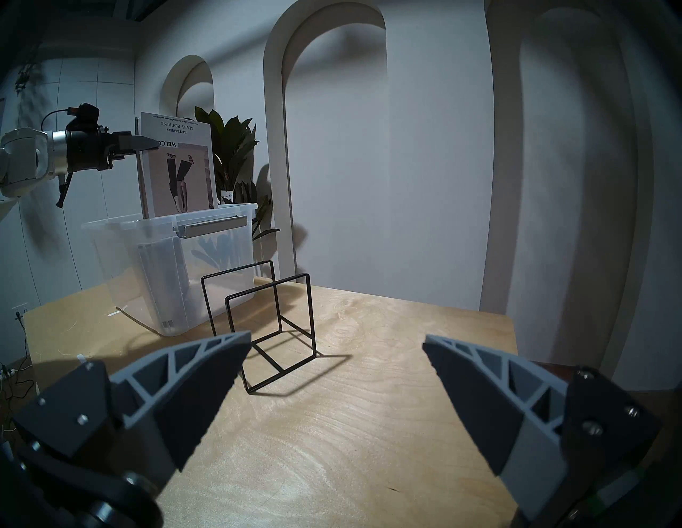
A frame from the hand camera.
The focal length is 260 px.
Q1. Point (415, 392) is how far from the camera? Measure in m. Just the number.
A1. 0.32

Q2. Range to point (560, 333)? Measure in m. Just the number.
A2. 1.29

Q3. Can you estimate how far point (237, 126) is from point (415, 392)? Measure in m. Just the number.
A3. 1.59

Q4. I want the depth gap: how far behind point (511, 219) is point (224, 62)? Measure in m. Just the number.
A4. 0.31

Q5. Estimate the distance that separates point (224, 62) and point (483, 100). Measure in m. Just the number.
A5. 1.69

Q6. Give me the range from the camera to point (451, 119). Measure in m. Just the number.
A6. 1.13

